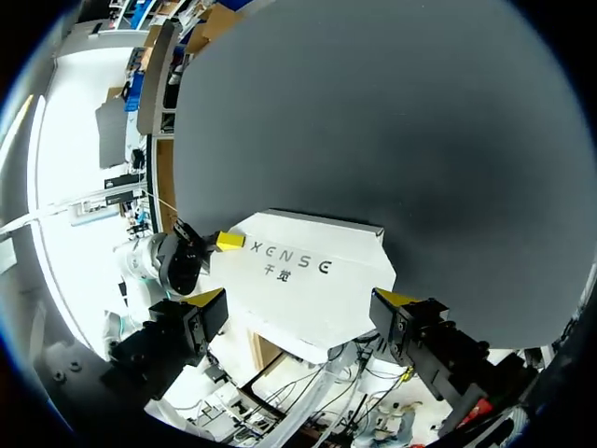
<question>Next: point (291, 329) or point (304, 186), which is closer to the camera?</question>
<answer>point (291, 329)</answer>
<question>Next: point (322, 94) or point (340, 266), which is closer to the camera?</question>
<answer>point (340, 266)</answer>
<question>Next: point (298, 259) or point (281, 327), which is closer to the camera?</question>
<answer>point (281, 327)</answer>
<question>Estimate how far from the lens point (340, 242) is. I need it in cm. Digits only.</question>
<answer>22.4</answer>
<question>how far away is point (298, 259) from point (340, 242)
I need it in cm. Digits only.</question>
<answer>5.4</answer>
